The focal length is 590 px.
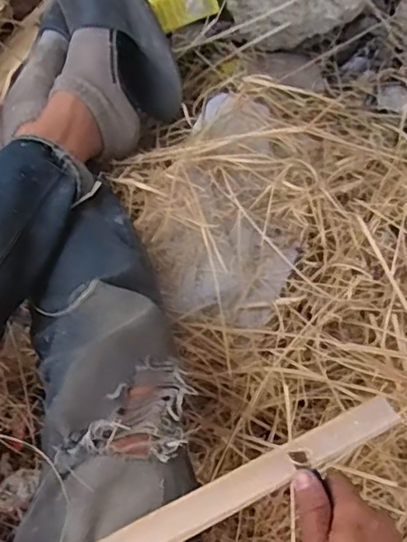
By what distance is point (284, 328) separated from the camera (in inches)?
26.93

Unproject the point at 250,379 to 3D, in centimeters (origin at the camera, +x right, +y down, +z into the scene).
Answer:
(5.3, 12.3, 65.7)

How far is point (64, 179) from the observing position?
64.6 cm

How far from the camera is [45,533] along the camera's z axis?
1.385 ft

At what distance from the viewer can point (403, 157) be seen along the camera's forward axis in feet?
2.602

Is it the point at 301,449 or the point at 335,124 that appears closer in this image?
the point at 301,449

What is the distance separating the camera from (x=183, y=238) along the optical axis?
2.397 ft

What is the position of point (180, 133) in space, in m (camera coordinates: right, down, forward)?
(-0.031, -0.181, 0.801)

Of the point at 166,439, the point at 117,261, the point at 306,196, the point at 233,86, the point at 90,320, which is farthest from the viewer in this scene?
the point at 233,86

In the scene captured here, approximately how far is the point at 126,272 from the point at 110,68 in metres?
0.290

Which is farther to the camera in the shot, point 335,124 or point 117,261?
point 335,124

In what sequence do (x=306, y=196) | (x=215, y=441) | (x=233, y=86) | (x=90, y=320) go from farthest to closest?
(x=233, y=86) > (x=306, y=196) > (x=215, y=441) > (x=90, y=320)

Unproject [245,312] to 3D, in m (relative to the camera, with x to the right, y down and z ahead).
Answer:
(0.049, 0.051, 0.697)

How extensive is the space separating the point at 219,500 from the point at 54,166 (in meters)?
0.399

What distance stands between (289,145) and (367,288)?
226 mm

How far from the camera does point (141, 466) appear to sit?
0.436m

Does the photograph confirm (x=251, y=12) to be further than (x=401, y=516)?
Yes

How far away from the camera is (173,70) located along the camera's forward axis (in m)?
0.794

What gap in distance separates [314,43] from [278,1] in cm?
9.6

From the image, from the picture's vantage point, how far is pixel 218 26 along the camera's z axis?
3.202ft

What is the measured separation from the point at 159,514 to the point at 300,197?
0.437m

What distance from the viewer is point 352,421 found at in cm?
50.8

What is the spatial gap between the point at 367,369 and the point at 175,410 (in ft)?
0.948
